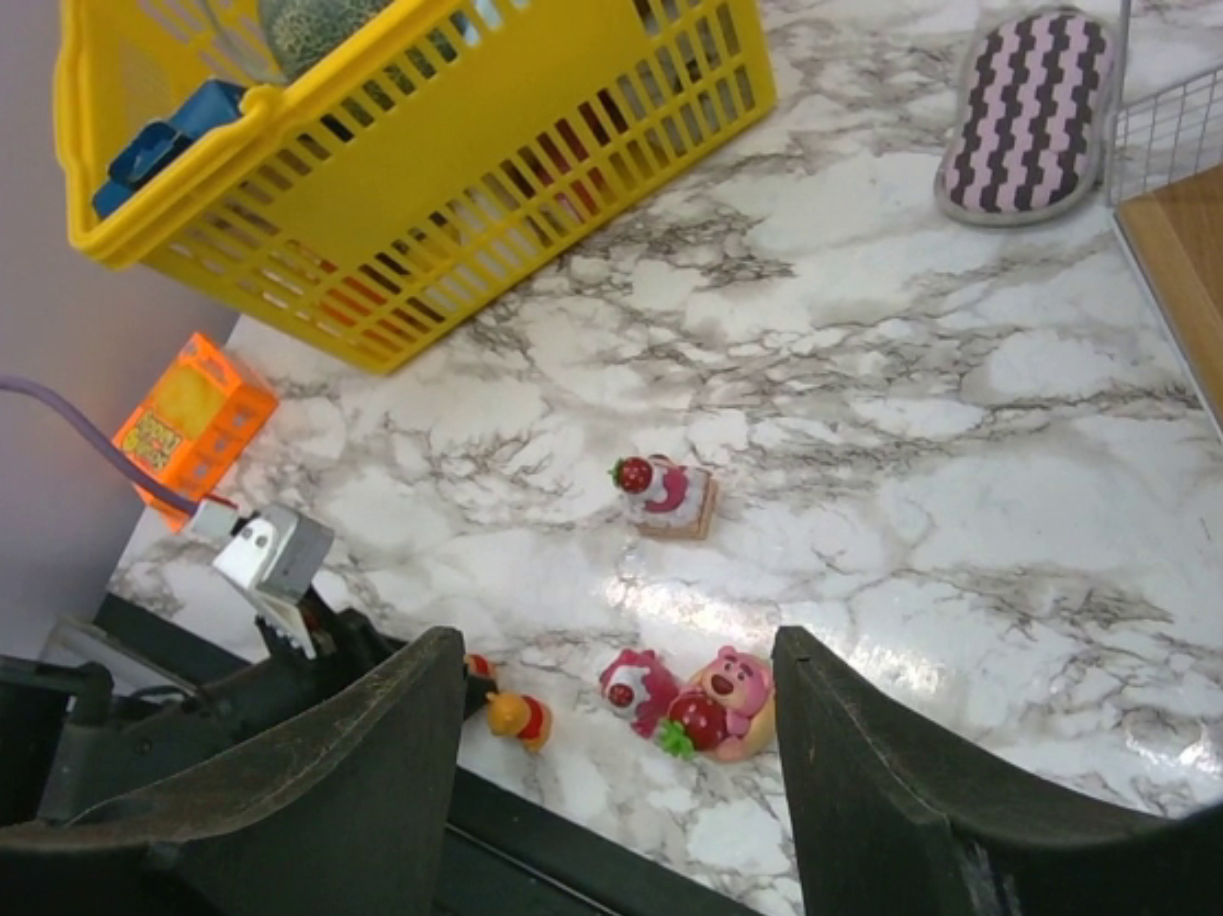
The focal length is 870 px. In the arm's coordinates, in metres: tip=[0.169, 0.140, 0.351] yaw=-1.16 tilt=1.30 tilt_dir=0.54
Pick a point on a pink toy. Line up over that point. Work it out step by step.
Pink toy: at (637, 686)
Going straight down, the gripper lands at: (919, 808)
Gap right in the picture ≈ -0.130 m
Gap up in the picture ≈ 0.064 m
Picture right, in the arm's axes = (cos(yaw), sin(yaw)) = (cos(-1.16), sin(-1.16)) = (0.399, -0.917)
Picture up, in the arm's axes = (-sin(yaw), cos(yaw)) = (0.917, 0.399)
Move = gap right * picture right + gap up * picture up = -0.130 * (0.399, -0.917) + 0.064 * (0.917, 0.399) = (0.007, 0.145) m
Goal = tip + move = (0.169, 0.140) + (0.007, 0.145) = (0.176, 0.285) m
Length of the move = sqrt(0.007^2 + 0.145^2) = 0.145 m
Lined up already (within 0.02 m)? 0.145 >= 0.02, so no
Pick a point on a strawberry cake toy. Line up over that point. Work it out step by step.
Strawberry cake toy: at (672, 495)
Going straight down, the gripper lands at: (919, 808)
Gap right in the picture ≈ -0.111 m
Gap up in the picture ≈ 0.177 m
Picture right, in the arm's axes = (cos(yaw), sin(yaw)) = (cos(-1.16), sin(-1.16)) = (0.399, -0.917)
Picture up, in the arm's axes = (-sin(yaw), cos(yaw)) = (0.917, 0.399)
Move = gap right * picture right + gap up * picture up = -0.111 * (0.399, -0.917) + 0.177 * (0.917, 0.399) = (0.118, 0.172) m
Goal = tip + move = (0.169, 0.140) + (0.118, 0.172) = (0.287, 0.312) m
Length of the move = sqrt(0.118^2 + 0.172^2) = 0.209 m
Lined up already (within 0.02 m)? 0.209 >= 0.02, so no
